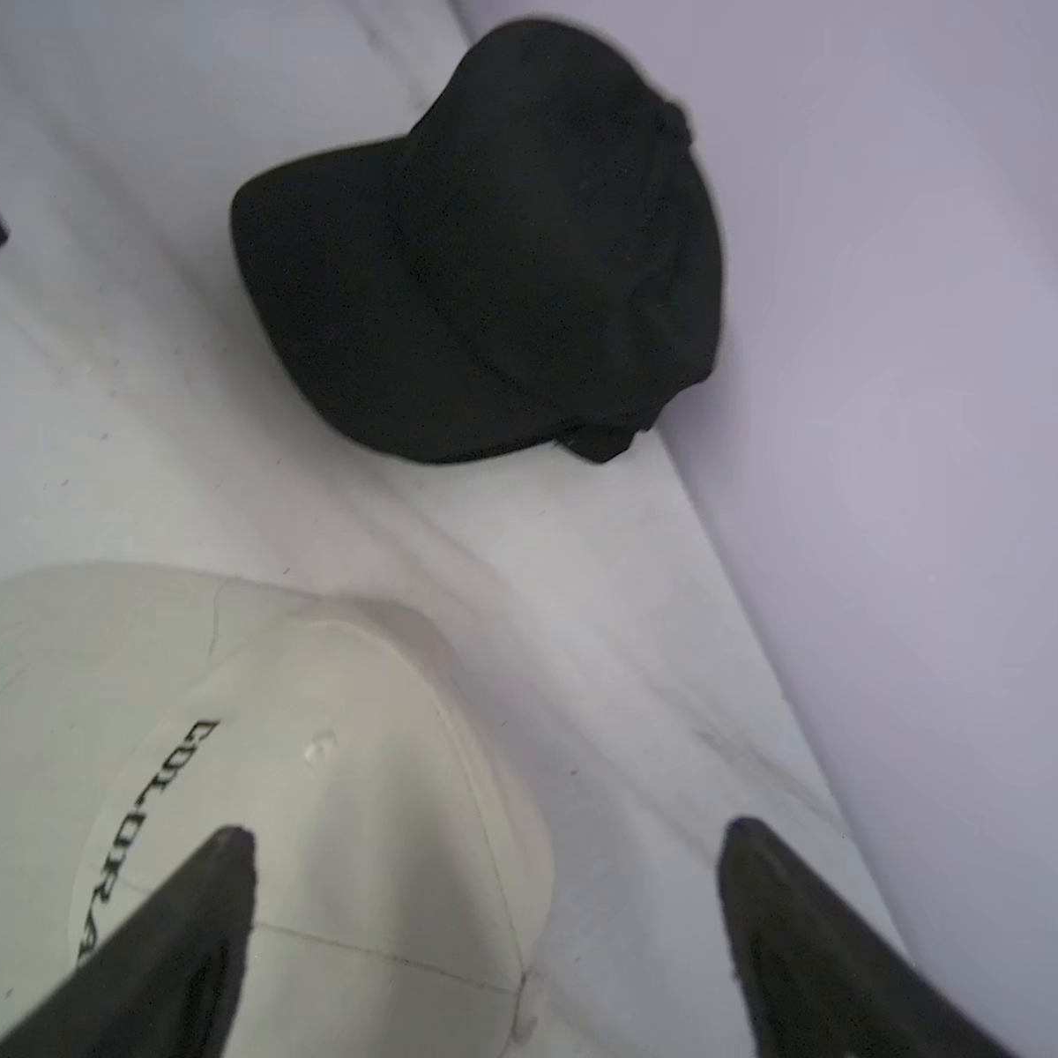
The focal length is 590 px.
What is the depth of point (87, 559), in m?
0.232
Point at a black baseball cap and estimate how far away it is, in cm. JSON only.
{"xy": [486, 266], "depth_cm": 27.0}
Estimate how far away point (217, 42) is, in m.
0.370
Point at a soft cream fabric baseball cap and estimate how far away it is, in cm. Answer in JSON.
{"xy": [115, 711], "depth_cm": 21.7}
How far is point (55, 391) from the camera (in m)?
0.251
